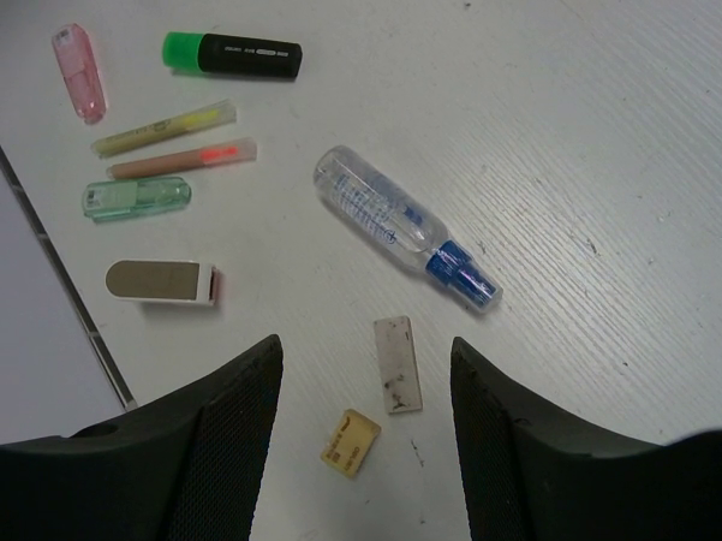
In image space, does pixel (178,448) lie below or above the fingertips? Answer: Below
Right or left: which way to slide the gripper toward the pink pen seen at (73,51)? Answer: Left
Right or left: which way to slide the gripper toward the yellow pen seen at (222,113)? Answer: Left
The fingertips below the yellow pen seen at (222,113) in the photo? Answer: Yep
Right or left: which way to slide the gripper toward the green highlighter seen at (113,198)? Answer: Left
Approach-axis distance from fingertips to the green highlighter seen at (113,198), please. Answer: ~7 inches
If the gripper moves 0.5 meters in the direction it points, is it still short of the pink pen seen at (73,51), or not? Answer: Nope
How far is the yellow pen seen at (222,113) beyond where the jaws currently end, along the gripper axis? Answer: ~9 inches
